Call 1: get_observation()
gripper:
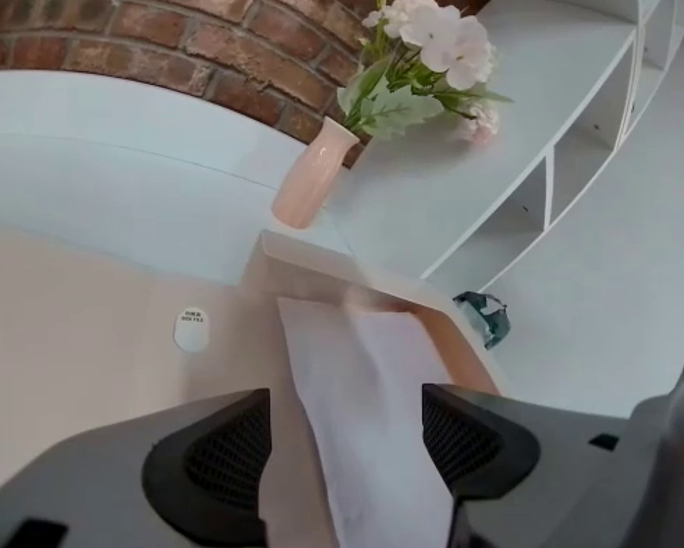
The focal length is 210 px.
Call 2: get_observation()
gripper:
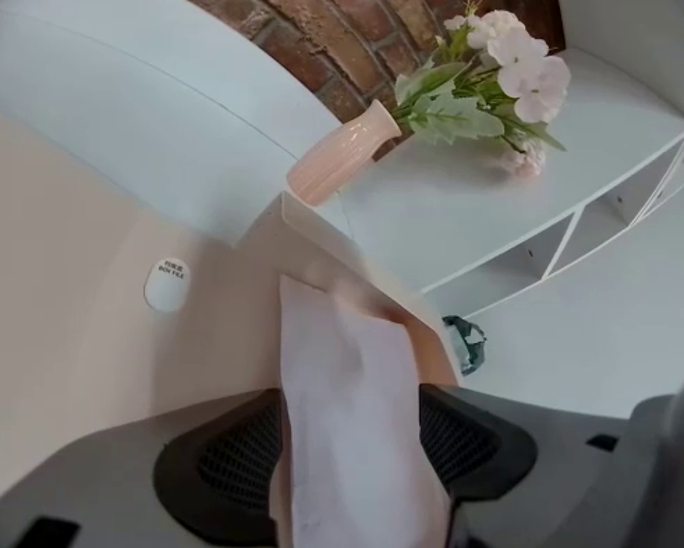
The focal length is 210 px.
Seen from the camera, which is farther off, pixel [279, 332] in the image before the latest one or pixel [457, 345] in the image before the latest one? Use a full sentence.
Between pixel [279, 332] in the image before the latest one and pixel [457, 345] in the image before the latest one, the object deeper in the scene is pixel [457, 345] in the image before the latest one.
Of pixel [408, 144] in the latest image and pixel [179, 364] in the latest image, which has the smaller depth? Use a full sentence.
Between pixel [408, 144] in the latest image and pixel [179, 364] in the latest image, the one more in the foreground is pixel [179, 364] in the latest image.
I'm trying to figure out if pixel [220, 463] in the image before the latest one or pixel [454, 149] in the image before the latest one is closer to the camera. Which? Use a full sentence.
Of pixel [220, 463] in the image before the latest one and pixel [454, 149] in the image before the latest one, nearest the camera position is pixel [220, 463] in the image before the latest one.
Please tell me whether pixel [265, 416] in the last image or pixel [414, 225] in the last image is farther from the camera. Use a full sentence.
When pixel [265, 416] in the last image and pixel [414, 225] in the last image are compared by camera distance, the farther is pixel [414, 225] in the last image.
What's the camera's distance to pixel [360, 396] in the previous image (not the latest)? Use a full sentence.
From the lens, pixel [360, 396] in the previous image (not the latest) is about 5.4 inches away.
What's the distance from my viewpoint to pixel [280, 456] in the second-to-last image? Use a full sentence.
The distance from the camera to pixel [280, 456] in the second-to-last image is 3.4 inches.
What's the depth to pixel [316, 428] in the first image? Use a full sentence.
Pixel [316, 428] in the first image has a depth from the camera of 4.2 inches.
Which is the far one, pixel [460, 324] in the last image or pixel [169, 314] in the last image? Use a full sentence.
Of pixel [460, 324] in the last image and pixel [169, 314] in the last image, the camera is farther from pixel [460, 324] in the last image.
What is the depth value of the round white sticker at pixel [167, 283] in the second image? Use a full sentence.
The camera is separated from the round white sticker at pixel [167, 283] in the second image by 3.4 inches.
